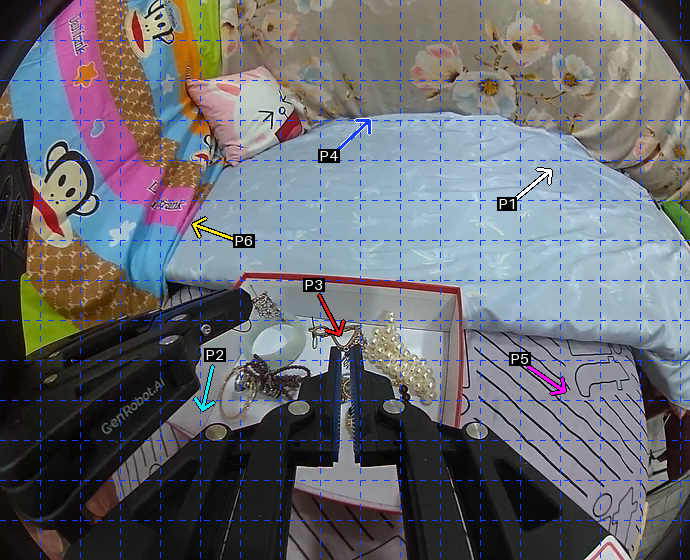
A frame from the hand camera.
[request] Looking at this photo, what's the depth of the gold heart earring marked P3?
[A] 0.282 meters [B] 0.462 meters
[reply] [A]
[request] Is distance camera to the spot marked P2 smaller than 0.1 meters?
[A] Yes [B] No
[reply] [B]
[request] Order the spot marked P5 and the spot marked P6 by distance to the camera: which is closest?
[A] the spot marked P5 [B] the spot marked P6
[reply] [A]
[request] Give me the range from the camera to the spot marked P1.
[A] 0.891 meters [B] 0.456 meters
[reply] [B]
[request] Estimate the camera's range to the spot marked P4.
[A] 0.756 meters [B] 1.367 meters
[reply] [A]
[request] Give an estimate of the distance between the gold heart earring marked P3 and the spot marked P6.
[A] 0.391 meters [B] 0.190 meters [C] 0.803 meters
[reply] [A]
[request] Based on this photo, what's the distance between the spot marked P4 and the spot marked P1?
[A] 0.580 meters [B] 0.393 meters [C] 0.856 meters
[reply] [A]
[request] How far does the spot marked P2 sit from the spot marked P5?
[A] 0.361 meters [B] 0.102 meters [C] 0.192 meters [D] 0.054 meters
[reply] [A]
